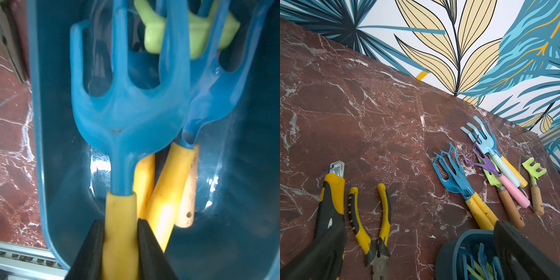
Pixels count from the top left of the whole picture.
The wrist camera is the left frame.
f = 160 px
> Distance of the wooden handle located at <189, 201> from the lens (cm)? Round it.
15 centimetres
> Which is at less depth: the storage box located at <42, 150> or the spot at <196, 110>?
the storage box located at <42, 150>
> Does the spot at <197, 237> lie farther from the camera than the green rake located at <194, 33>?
yes
